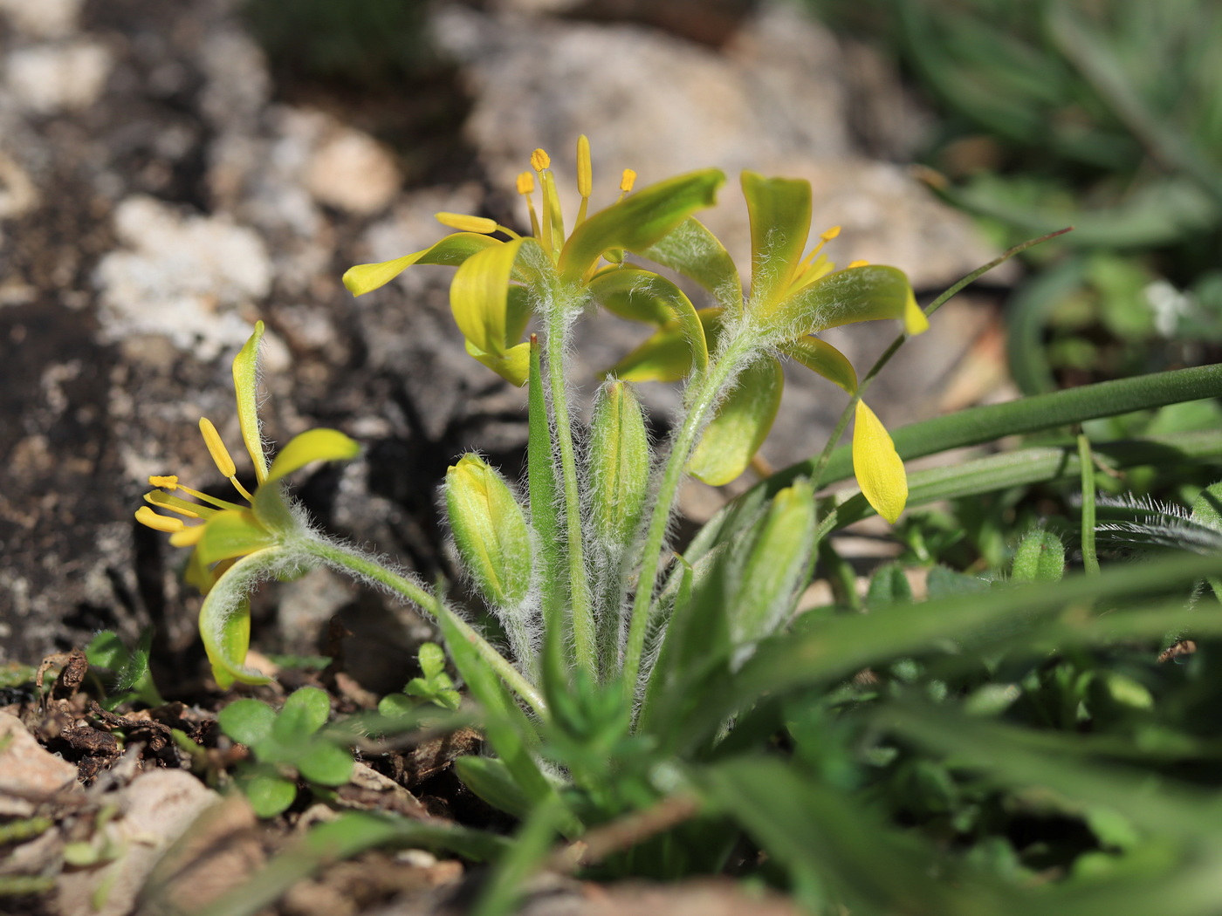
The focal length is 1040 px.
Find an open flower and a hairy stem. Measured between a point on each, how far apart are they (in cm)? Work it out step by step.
Open flower: pixel (545, 256), depth: about 9.8 cm
Hairy stem: pixel (568, 481), depth: about 9.7 cm
Gap across the image: about 2.1 cm
Depth gap = 9.8 - 9.7 = 0.1 cm
Straight-line distance = sqrt(gap across the image^2 + depth gap^2) = sqrt(2.1^2 + 0.1^2) = 2.1 cm
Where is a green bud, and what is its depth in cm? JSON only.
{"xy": [773, 563], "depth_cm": 8.3}
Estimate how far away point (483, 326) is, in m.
0.087
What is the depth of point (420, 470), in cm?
13.0
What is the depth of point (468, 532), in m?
0.096
